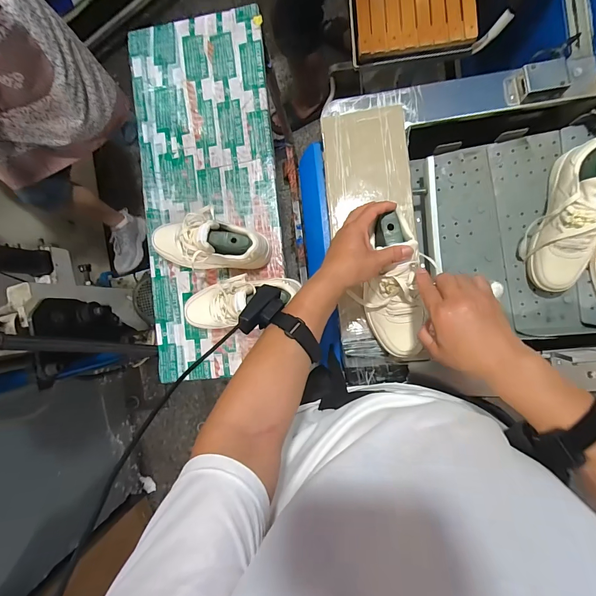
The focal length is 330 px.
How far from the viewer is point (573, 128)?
0.618m

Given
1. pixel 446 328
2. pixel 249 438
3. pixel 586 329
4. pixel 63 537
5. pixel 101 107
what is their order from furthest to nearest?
pixel 63 537 → pixel 101 107 → pixel 586 329 → pixel 446 328 → pixel 249 438

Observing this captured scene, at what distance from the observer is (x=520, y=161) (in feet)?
2.095

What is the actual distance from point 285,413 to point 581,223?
57.1 cm

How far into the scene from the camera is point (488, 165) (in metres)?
0.656

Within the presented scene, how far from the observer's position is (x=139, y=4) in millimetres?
1377

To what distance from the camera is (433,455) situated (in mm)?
319

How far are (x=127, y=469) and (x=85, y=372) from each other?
82.6 centimetres

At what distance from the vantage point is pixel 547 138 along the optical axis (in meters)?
0.637

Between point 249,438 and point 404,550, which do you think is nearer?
point 404,550

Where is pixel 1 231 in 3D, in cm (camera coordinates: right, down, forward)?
(-98.0, -21.9, 108.0)

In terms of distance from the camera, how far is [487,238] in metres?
0.661

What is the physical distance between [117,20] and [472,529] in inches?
76.69

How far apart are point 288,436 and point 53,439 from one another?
47.02 inches

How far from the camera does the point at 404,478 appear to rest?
291 millimetres

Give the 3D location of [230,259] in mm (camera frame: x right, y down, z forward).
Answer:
(-137, -78, 662)

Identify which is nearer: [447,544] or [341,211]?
[447,544]

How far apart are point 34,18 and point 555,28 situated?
1.065 metres

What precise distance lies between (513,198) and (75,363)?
3.507 ft

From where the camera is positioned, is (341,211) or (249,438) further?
(341,211)

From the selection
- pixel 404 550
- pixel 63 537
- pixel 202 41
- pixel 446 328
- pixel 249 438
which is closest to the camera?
pixel 404 550

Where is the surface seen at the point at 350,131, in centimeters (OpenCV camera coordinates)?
(10.3, -32.6, 63.8)

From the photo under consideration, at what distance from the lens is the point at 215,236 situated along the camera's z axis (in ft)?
2.086
